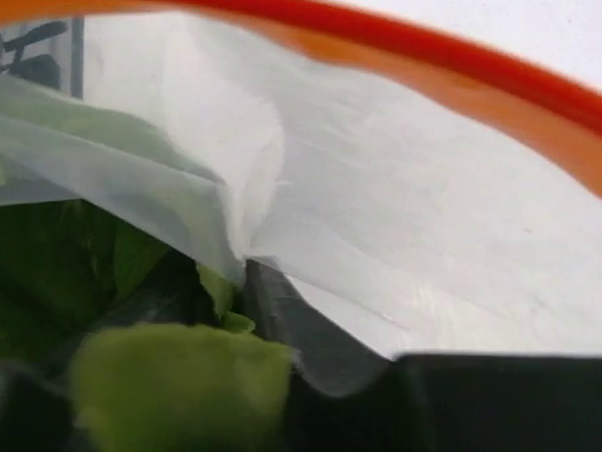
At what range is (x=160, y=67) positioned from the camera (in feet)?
1.290

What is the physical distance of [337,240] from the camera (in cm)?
33.8

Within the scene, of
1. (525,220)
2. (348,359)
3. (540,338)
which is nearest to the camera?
(348,359)

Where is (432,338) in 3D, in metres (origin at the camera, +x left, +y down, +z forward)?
(-0.066, 0.057, 0.310)

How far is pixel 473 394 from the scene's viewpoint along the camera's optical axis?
3.4 centimetres

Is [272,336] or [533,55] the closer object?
[272,336]

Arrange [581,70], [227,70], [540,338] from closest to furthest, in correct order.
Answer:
[540,338]
[581,70]
[227,70]

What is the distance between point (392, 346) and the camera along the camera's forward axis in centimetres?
31.2

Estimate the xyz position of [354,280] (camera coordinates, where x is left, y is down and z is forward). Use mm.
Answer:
(-29, 30, 330)

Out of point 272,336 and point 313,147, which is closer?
point 272,336

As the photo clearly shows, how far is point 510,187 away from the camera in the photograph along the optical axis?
0.332 m

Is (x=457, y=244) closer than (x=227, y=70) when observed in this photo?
Yes

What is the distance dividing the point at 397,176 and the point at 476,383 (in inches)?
12.38

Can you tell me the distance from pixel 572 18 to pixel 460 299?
0.645 ft

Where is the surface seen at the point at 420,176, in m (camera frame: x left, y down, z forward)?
(-0.067, -0.029, 0.342)

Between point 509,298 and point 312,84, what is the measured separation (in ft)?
0.571

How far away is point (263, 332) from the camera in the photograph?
0.095m

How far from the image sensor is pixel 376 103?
365 mm

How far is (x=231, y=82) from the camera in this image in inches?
15.05

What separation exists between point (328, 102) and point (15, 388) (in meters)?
0.349

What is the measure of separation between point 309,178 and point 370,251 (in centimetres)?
5.8

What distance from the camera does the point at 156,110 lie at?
381mm

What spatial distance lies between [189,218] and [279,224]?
21.5cm
